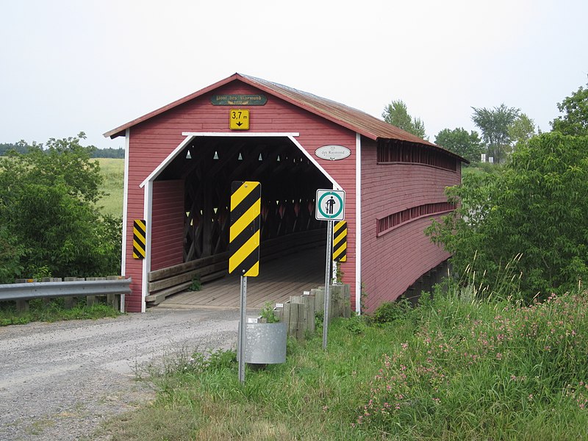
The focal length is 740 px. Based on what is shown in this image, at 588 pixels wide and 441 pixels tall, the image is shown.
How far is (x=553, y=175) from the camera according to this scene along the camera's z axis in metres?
14.8

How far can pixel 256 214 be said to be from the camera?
6719 millimetres

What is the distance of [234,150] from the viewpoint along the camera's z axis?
15.6 meters

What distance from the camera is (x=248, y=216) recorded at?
22.0 feet

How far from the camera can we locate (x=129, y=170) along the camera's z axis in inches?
511

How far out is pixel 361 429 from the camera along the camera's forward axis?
5664mm

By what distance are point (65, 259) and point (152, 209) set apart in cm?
226

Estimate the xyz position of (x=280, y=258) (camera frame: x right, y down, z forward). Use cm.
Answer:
(-39, 108, 2108)

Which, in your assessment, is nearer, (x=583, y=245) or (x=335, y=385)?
(x=335, y=385)

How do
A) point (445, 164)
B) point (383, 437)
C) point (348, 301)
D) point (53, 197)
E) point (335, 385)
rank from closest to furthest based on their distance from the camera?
point (383, 437)
point (335, 385)
point (348, 301)
point (53, 197)
point (445, 164)

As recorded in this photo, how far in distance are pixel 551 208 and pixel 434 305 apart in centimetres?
652

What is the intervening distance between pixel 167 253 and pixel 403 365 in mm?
8325

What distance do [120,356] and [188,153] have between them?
21.6 ft

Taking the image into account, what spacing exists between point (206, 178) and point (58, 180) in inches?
121

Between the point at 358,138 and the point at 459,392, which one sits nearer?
the point at 459,392

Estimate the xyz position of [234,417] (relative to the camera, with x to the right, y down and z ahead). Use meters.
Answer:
(-0.46, 1.52, 5.68)

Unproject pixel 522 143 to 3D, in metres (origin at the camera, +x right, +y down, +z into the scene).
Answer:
(4.91, -1.65, 15.87)

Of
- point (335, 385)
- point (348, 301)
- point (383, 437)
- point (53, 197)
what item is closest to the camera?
point (383, 437)

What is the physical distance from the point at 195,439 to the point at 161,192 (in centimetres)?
868

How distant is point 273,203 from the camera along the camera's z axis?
2077 centimetres

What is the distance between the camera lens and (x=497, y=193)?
51.6 feet

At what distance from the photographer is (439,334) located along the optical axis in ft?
23.0

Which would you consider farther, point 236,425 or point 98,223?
point 98,223
